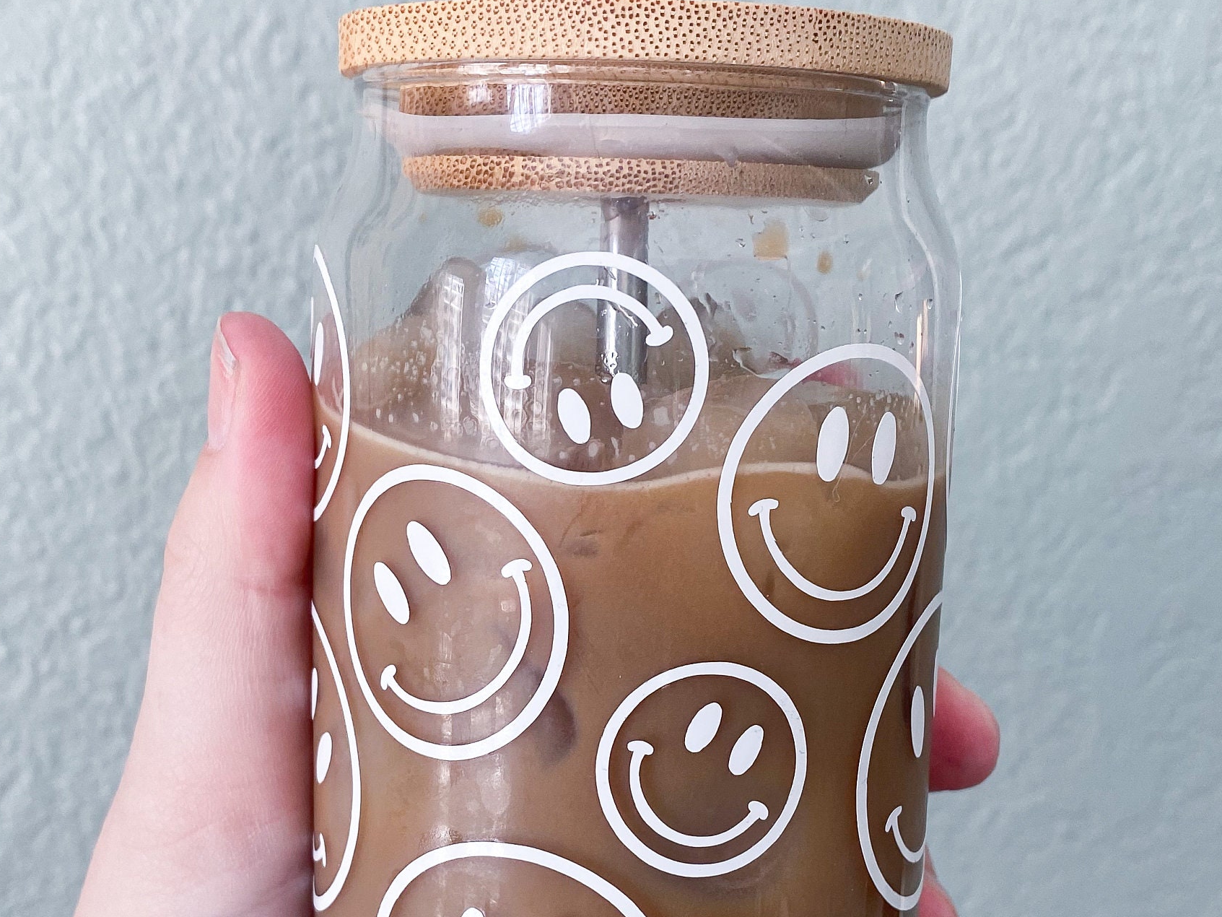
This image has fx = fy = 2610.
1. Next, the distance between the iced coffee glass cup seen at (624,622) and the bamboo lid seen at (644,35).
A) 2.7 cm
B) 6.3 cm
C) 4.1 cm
B
